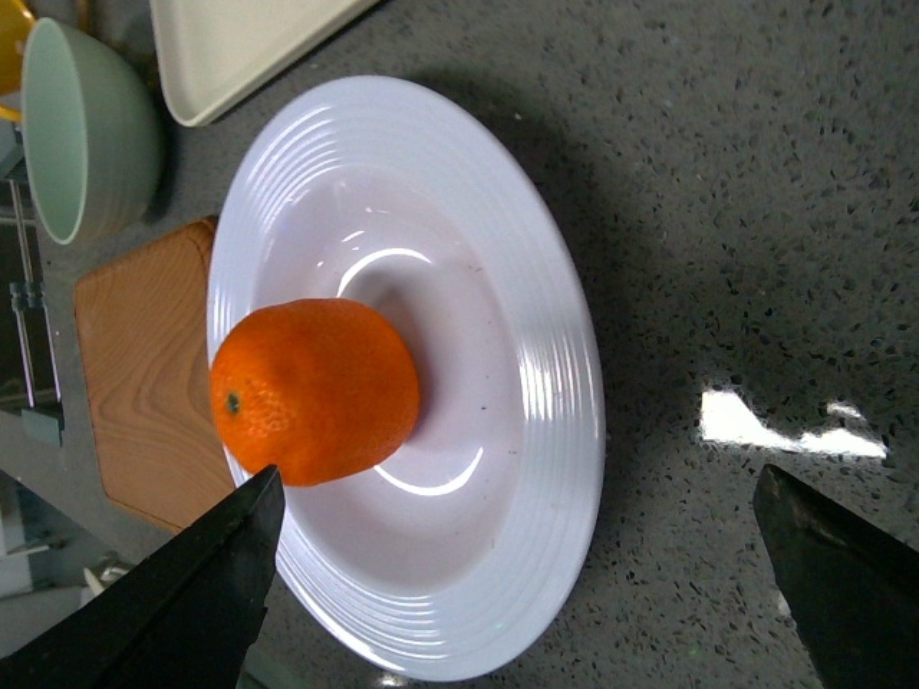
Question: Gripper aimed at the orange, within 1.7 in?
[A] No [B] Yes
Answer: A

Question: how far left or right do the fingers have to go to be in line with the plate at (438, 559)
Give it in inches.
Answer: left: 0.6 in

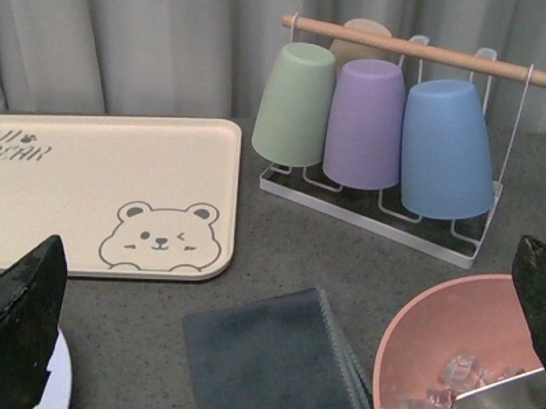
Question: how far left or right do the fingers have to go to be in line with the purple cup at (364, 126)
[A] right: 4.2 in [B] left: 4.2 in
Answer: A

